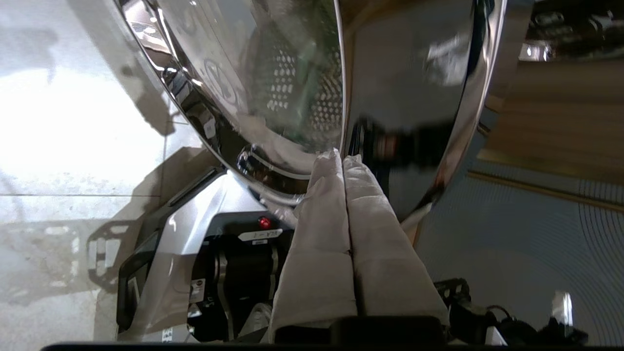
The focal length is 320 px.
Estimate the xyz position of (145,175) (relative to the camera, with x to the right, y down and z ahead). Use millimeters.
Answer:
(-434, -16, 831)

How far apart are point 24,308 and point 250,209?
1.895 feet

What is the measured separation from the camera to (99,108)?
0.74 metres

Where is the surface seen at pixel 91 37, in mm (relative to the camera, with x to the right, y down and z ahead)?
(-490, -324, 706)

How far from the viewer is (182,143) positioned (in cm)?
86.5

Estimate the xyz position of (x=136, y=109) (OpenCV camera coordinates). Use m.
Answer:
(-0.432, -0.179, 0.786)

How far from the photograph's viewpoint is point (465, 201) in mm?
1233

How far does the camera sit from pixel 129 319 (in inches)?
28.32

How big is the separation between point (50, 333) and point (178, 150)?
0.54 metres

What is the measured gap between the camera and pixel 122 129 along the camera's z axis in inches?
30.65

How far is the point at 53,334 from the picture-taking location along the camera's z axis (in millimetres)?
783

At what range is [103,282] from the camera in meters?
0.83

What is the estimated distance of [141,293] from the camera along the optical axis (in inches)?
27.72

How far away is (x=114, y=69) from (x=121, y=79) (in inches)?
0.98

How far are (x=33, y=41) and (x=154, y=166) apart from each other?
35.1cm

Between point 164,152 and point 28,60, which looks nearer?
point 28,60

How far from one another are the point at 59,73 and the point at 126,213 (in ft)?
1.16

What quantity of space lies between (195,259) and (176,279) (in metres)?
0.06

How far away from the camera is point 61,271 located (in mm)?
772
